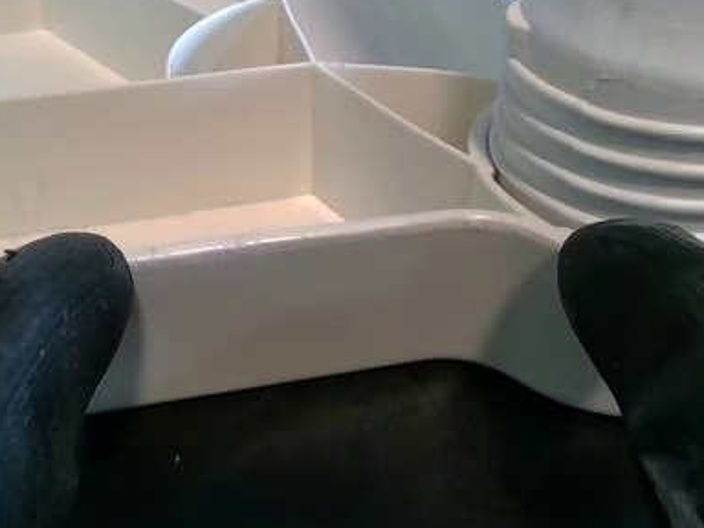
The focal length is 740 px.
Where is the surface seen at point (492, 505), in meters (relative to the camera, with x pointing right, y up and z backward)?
(0.021, -0.036, -0.116)

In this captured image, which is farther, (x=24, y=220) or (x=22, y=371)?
(x=24, y=220)

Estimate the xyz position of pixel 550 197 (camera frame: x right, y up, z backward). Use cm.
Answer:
(3.0, 1.0, -11.4)

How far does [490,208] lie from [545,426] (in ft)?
0.118

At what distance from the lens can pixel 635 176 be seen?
10.2 cm

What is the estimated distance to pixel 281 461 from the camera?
0.119 meters

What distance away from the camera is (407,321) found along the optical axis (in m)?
0.115

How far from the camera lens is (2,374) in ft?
0.211

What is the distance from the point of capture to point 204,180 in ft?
0.459

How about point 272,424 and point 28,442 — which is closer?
point 28,442

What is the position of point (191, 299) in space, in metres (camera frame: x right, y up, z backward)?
(-0.022, -0.005, -0.102)

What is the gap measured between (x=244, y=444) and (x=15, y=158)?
6.4cm

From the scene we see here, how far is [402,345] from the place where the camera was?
0.119 m

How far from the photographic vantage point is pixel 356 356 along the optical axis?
119mm

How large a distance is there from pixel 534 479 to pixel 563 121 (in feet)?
0.179

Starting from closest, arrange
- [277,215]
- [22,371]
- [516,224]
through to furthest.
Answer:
[22,371] < [516,224] < [277,215]

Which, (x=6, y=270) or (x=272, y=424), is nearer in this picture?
(x=6, y=270)

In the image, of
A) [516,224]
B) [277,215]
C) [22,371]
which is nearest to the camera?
[22,371]

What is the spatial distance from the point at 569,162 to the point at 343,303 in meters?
0.038

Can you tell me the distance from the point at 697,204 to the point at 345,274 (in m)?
0.048

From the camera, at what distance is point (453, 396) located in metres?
0.123

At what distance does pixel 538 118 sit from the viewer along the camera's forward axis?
0.107m
